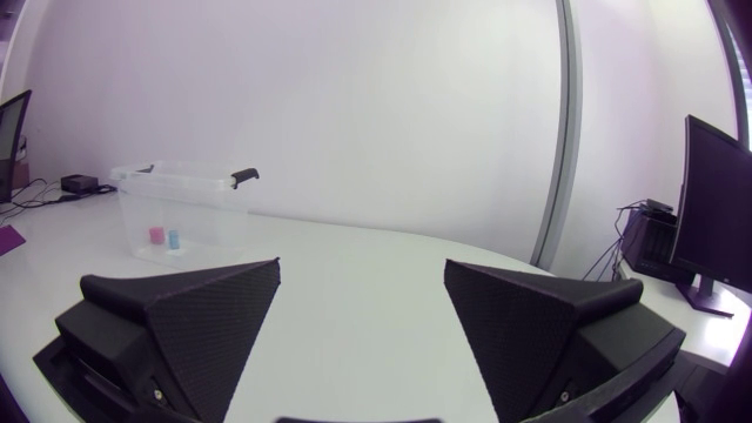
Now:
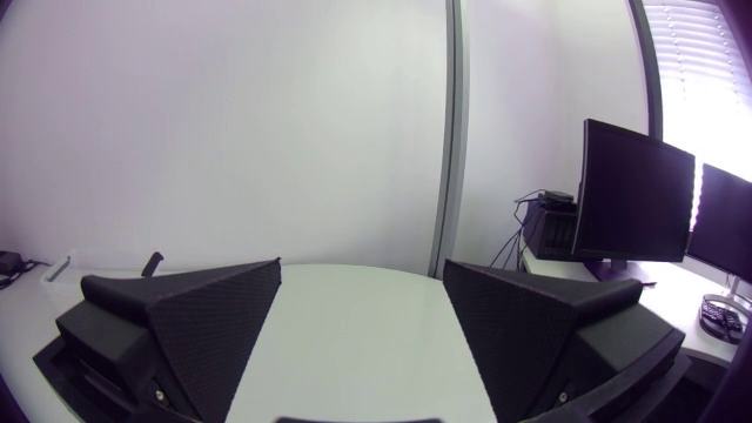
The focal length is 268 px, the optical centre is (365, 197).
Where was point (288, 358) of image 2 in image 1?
[371, 306]
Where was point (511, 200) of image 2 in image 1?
[614, 207]
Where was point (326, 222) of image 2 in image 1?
[434, 190]
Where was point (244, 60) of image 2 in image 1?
[367, 19]
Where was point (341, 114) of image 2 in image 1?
[460, 82]
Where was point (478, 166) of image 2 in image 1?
[587, 165]
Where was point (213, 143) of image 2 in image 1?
[330, 91]
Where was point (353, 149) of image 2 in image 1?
[470, 119]
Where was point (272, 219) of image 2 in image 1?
[379, 176]
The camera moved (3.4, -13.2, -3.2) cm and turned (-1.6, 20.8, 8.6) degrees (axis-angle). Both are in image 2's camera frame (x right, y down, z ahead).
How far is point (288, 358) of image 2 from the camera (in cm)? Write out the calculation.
Same point in image 1: (371, 306)
Lens distortion: too large to triangulate
Depth by eye ≈ 42.3 cm
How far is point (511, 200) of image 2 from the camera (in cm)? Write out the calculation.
Same point in image 1: (614, 207)
Lens distortion: too large to triangulate
Depth by eye ≈ 125.7 cm
